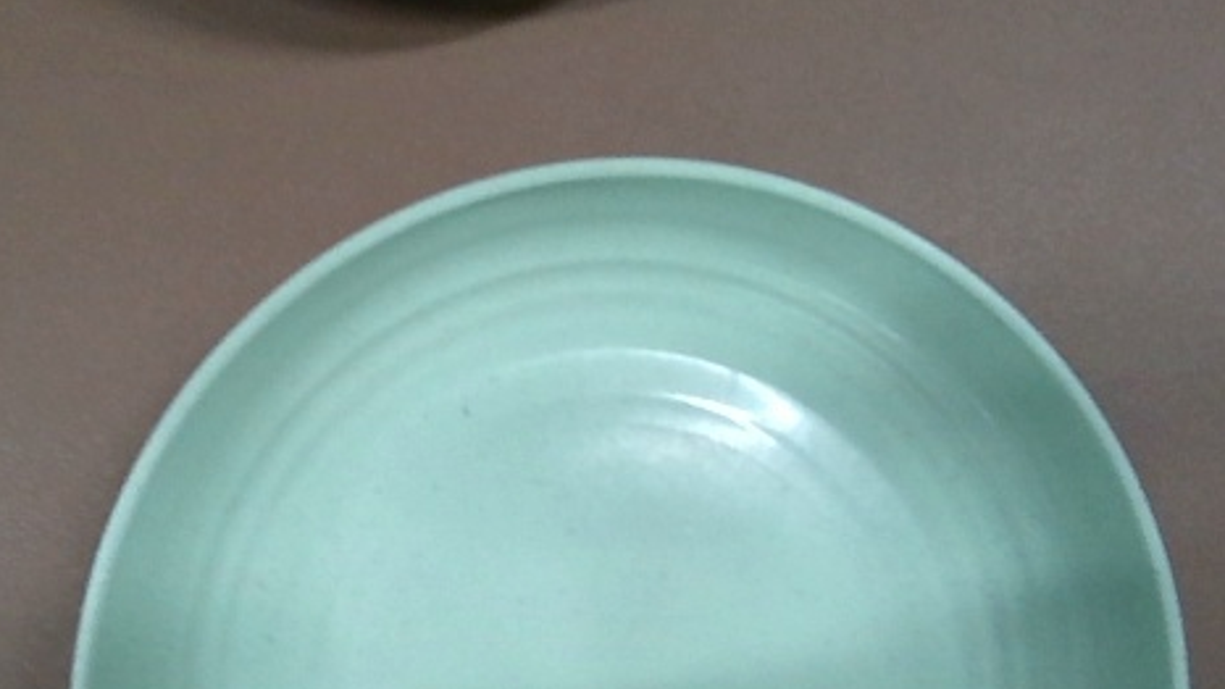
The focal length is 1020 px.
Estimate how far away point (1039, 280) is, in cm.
20.9
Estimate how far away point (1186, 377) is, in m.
0.210
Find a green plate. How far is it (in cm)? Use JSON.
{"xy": [621, 485], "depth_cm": 20.0}
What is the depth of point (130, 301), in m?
0.200
